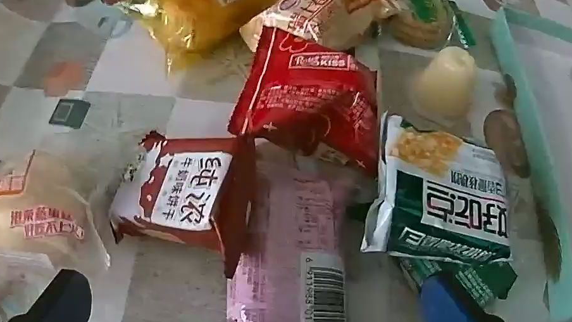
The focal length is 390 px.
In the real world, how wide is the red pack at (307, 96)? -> about 63 mm
